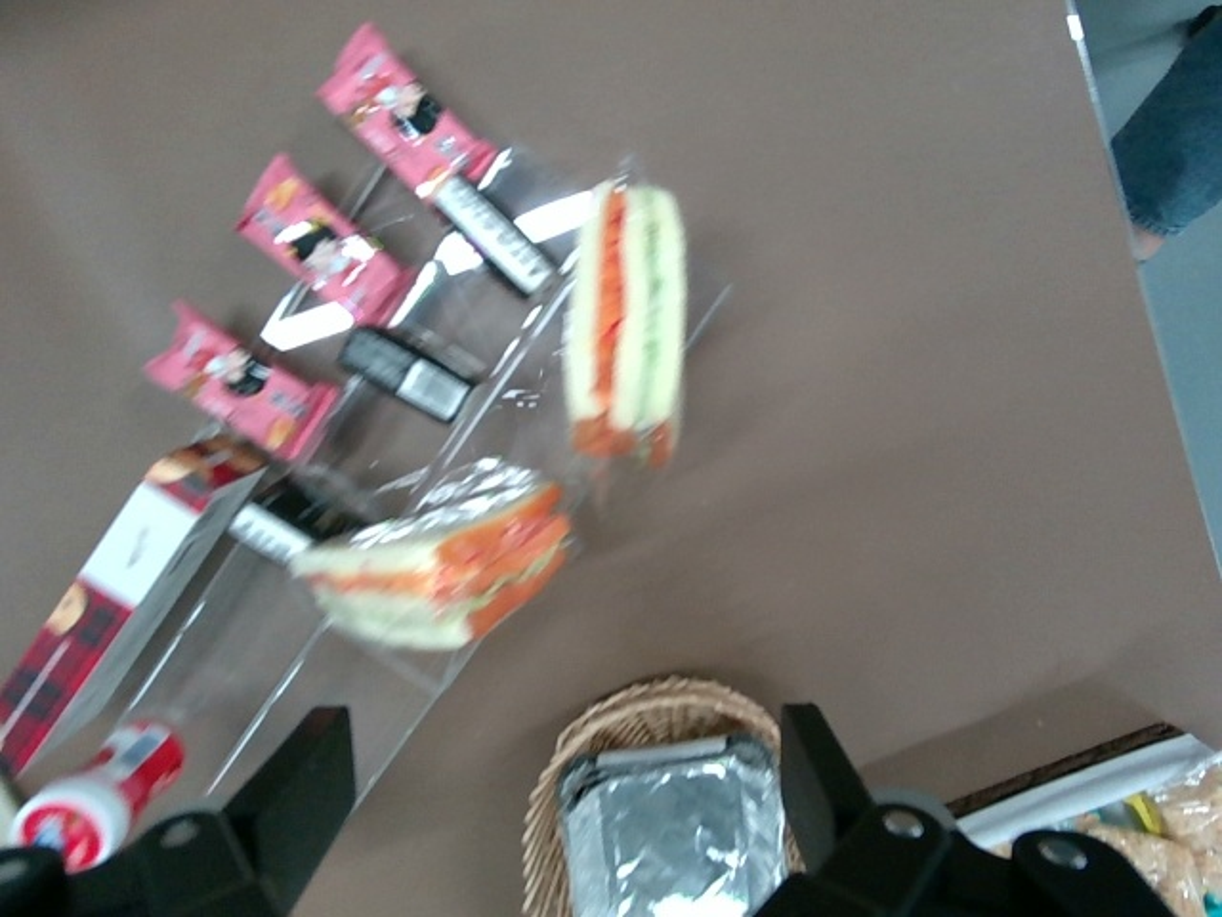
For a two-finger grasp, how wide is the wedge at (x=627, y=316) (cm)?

Just about 5.4 centimetres.

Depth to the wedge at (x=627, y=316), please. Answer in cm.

Roughly 33.4 centimetres from the viewpoint.

